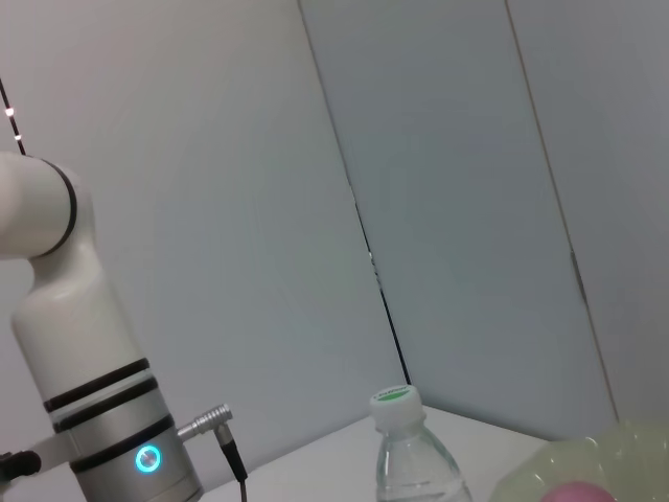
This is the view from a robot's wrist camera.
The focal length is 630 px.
farther from viewpoint the spot at (499, 53) vs the spot at (279, 38): The spot at (279, 38)
distance camera to the spot at (239, 441): 83.9 cm
the spot at (304, 363) z distance from camera: 87.7 cm
